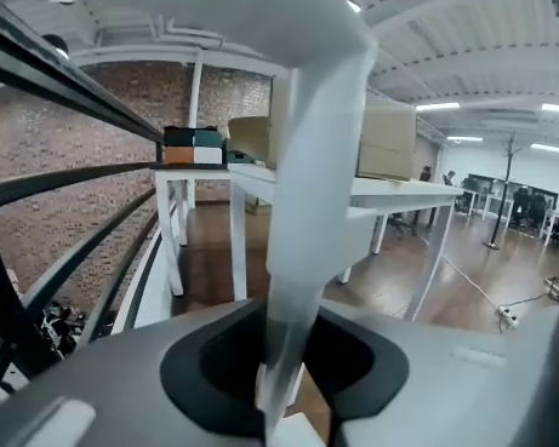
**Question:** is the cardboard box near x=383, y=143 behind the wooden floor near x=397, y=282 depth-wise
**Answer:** No.

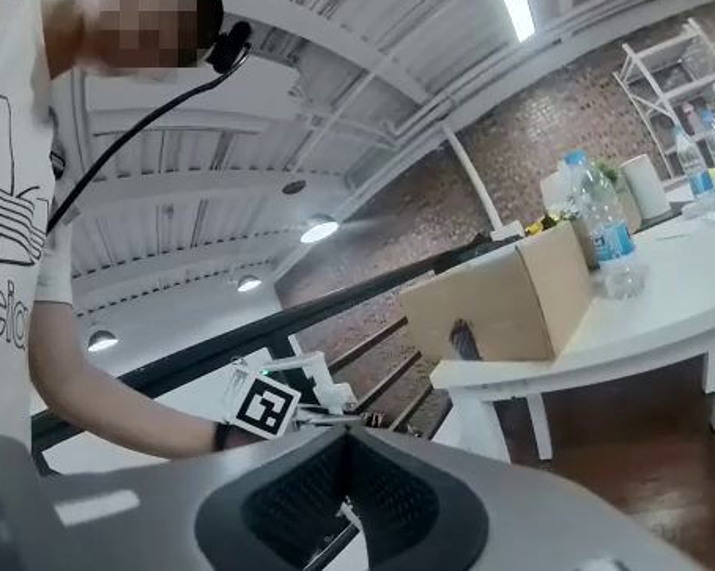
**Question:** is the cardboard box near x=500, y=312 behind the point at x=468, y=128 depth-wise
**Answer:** No.

